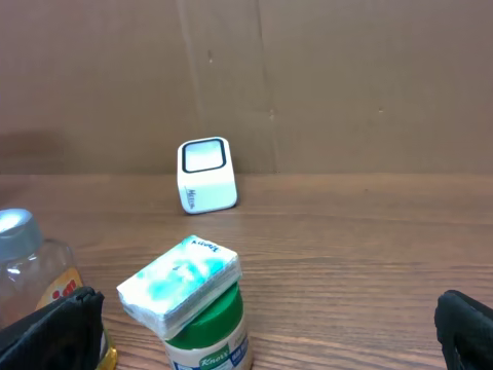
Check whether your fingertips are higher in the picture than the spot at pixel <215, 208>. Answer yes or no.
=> No.
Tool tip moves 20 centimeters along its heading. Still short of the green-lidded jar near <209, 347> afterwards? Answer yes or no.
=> No.
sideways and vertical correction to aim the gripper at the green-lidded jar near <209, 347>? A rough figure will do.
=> Move the gripper 5 centimeters left and 13 centimeters down.
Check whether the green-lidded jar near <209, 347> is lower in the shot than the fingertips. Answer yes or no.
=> Yes.
